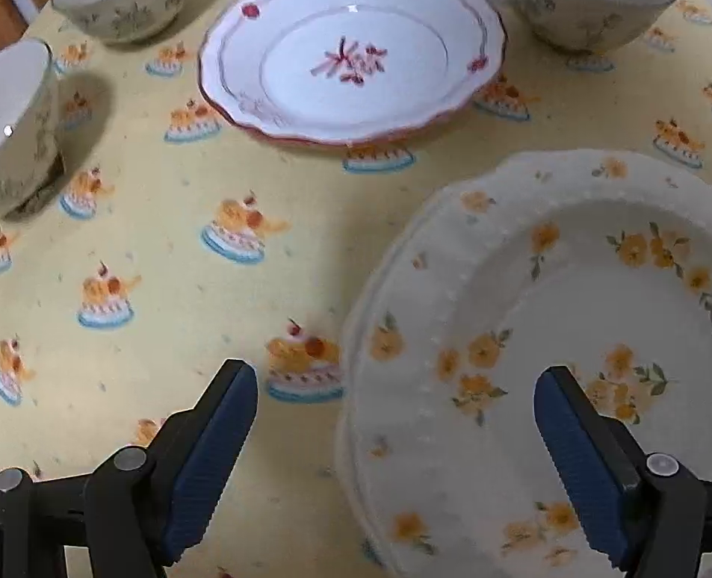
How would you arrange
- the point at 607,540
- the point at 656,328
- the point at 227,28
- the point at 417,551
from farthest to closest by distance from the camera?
the point at 227,28, the point at 656,328, the point at 417,551, the point at 607,540

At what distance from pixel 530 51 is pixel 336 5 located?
0.14m

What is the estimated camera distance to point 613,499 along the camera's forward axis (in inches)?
2.64

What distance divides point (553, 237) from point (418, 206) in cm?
7.1

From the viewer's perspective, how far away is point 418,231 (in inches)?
6.63

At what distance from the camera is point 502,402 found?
168mm

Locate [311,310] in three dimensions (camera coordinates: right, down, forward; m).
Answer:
(-0.020, 0.010, 0.205)

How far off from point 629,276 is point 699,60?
231 millimetres

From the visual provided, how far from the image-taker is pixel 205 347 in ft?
0.67

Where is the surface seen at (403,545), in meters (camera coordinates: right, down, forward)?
(0.013, 0.082, 0.129)

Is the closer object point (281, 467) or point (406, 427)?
point (406, 427)

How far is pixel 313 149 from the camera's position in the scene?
0.779ft

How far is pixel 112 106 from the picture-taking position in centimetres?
27.2

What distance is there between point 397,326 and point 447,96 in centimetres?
12.0

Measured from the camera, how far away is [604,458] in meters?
0.07

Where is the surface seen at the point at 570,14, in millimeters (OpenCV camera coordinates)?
(115, -147, 196)

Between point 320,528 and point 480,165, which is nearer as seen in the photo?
point 320,528

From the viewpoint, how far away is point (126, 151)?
9.97 inches

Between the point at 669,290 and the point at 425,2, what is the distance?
22.8cm

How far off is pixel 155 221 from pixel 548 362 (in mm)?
206

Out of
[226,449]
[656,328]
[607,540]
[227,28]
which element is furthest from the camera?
[227,28]

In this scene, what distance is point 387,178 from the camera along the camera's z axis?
227 millimetres

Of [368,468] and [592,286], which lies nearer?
[368,468]
